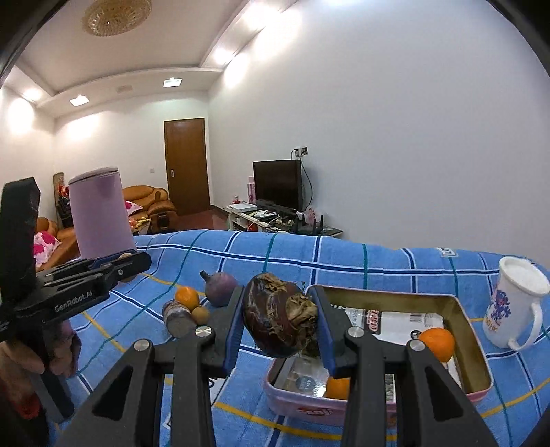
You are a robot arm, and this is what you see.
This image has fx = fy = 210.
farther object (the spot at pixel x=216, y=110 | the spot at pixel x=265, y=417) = the spot at pixel x=216, y=110
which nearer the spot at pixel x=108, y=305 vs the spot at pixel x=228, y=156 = the spot at pixel x=108, y=305
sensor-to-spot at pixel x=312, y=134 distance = 1.6 m
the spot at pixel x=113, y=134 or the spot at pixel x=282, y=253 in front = the spot at pixel x=282, y=253
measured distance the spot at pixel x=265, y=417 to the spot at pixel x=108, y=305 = 0.3 m
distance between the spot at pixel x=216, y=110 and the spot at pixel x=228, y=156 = 1.2 m
